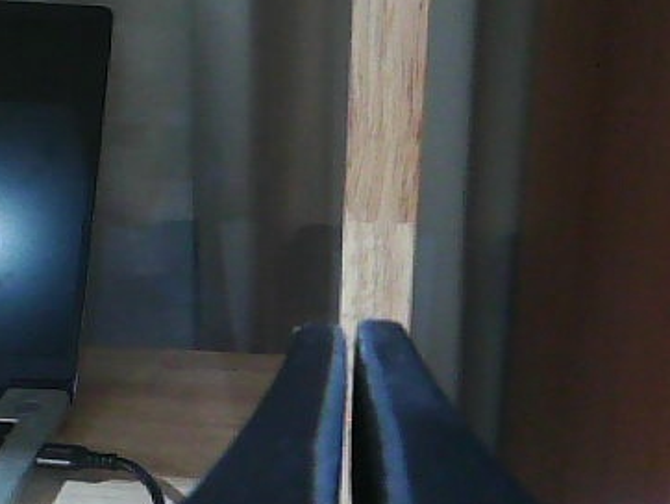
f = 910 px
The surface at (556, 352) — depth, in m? 0.636
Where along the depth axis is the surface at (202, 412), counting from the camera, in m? 0.510
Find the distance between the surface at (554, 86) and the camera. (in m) 0.621
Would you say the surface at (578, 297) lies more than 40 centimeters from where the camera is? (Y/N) Y.
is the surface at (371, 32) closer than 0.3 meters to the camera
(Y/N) Y.
